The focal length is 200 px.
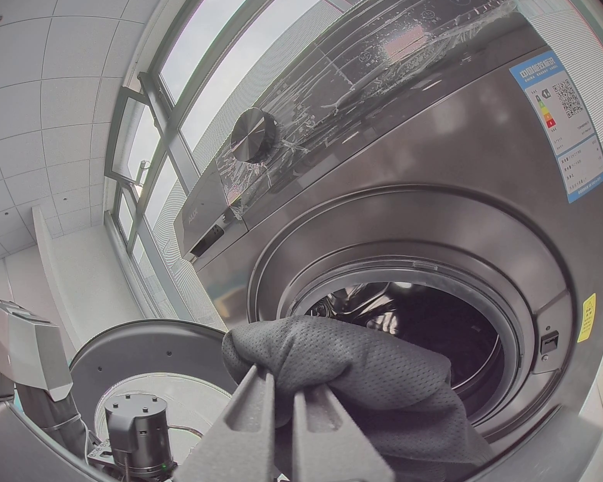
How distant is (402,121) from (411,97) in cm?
2.1

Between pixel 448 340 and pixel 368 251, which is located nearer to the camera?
pixel 368 251

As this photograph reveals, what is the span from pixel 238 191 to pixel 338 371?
0.215 metres

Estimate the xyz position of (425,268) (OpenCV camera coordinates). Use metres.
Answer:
(0.111, 0.024, 0.165)

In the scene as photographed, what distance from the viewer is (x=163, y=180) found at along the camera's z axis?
66.43 inches

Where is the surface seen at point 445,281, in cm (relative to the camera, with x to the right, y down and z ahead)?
(12.8, 3.4, 15.6)

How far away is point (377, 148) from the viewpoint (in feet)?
0.498

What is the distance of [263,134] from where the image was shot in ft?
0.600

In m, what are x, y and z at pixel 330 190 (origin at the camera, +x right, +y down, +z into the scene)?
(0.028, -0.047, 0.184)

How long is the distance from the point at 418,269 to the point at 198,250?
32.9cm

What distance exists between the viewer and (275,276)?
26.4cm

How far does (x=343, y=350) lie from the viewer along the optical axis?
7.0 cm

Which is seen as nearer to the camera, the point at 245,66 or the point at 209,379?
the point at 209,379

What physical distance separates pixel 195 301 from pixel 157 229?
1018 millimetres

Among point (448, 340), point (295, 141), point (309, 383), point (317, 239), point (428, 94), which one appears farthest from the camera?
point (448, 340)

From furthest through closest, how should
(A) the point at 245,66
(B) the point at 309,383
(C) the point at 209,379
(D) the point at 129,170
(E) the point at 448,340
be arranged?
(D) the point at 129,170 > (A) the point at 245,66 > (E) the point at 448,340 > (C) the point at 209,379 > (B) the point at 309,383

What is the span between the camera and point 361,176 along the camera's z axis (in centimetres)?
16.6

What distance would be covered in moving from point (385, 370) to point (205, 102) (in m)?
1.729

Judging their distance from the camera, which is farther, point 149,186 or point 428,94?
point 149,186

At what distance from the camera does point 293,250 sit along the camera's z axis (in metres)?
0.235

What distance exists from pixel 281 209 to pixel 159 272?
2.711 metres

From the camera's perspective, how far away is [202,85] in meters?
1.150

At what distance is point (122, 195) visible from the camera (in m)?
2.406
